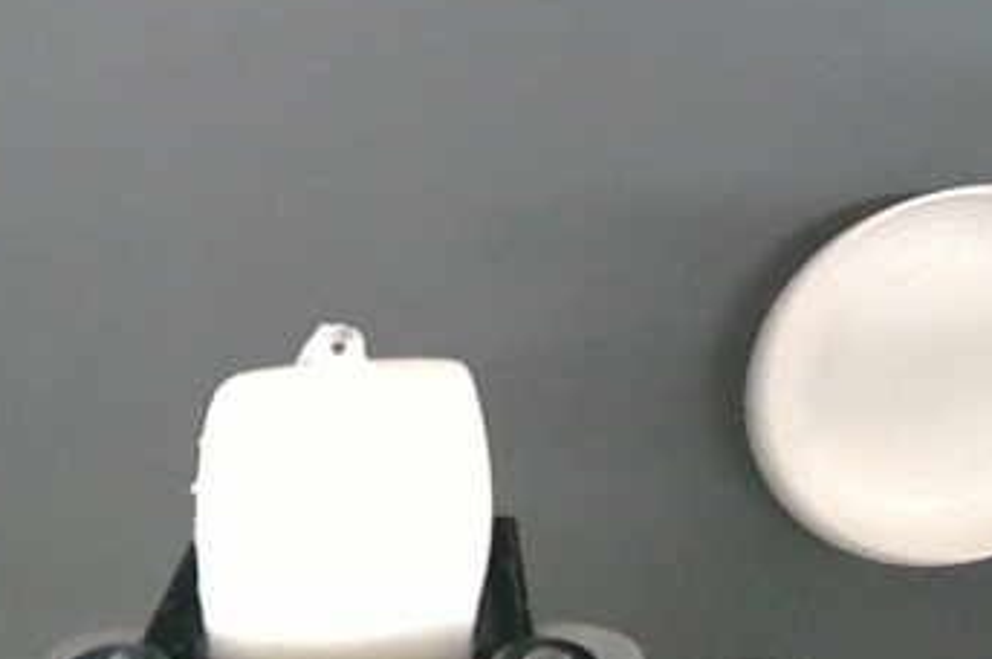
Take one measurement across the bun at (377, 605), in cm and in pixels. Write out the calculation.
True size ≈ 3.3 cm
Opposite edges: (201, 605), (478, 605)
Size in the image = 478 − 201 = 277 px
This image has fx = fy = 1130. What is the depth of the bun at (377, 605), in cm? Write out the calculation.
Distance from the camera = focal length × true size / size in the image = 1130 × 3.3 / 277 = 13.5 cm
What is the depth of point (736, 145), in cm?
53.5
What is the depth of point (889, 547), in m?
0.573
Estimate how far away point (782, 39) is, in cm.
52.1
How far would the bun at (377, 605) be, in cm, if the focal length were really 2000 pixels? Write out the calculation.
Distance from the camera = focal length × true size / size in the image = 2000 × 3.3 / 277 = 23.8 cm
